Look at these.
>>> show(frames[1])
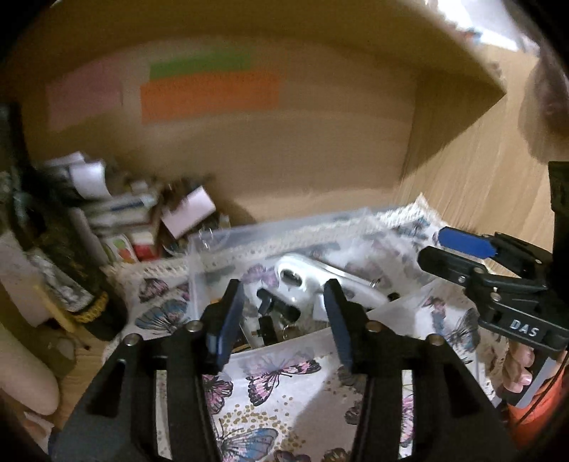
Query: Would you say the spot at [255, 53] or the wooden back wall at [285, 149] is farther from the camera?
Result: the wooden back wall at [285, 149]
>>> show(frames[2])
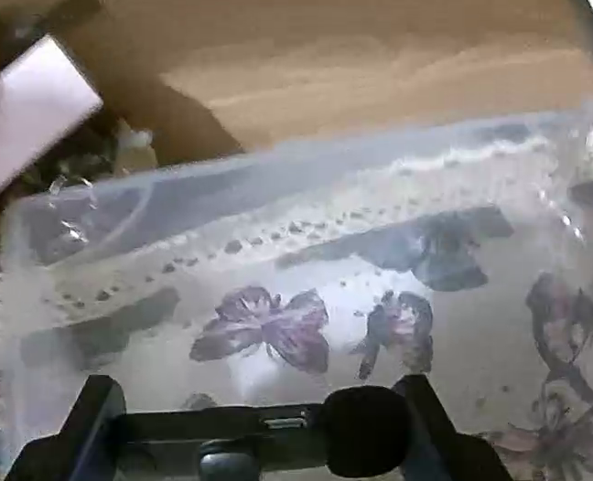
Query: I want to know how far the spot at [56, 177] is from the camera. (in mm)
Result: 218 mm
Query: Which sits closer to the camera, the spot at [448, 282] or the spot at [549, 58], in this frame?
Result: the spot at [448, 282]
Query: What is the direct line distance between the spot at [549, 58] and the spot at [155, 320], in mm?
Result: 328 mm
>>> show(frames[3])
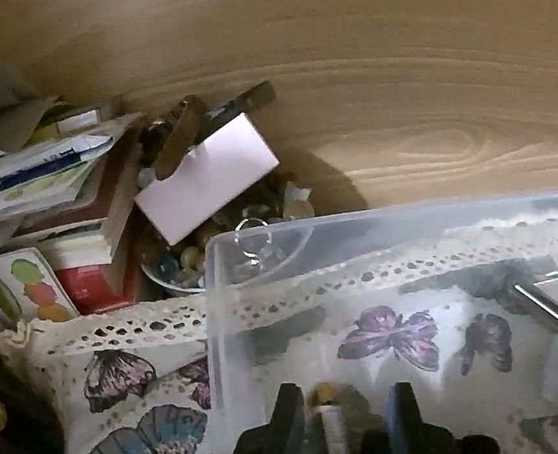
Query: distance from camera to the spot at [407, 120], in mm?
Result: 279 mm
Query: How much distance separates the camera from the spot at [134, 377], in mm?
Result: 188 mm
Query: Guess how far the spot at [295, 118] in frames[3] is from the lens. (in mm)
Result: 267 mm
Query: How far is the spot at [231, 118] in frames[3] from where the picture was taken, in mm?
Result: 196 mm
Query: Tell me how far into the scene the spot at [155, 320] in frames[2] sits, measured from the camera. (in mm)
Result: 230 mm
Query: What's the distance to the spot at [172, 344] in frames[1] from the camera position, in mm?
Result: 65 mm
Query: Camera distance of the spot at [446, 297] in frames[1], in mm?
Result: 263 mm
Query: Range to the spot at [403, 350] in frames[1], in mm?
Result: 64 mm
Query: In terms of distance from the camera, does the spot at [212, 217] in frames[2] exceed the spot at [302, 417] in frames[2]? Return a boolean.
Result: true
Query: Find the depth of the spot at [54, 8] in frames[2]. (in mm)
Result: 233 mm
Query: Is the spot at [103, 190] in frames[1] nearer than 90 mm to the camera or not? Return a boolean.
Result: false
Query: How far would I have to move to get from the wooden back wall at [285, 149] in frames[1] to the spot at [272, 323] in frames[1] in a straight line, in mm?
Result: 266 mm
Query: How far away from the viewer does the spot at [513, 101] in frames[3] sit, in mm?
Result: 276 mm
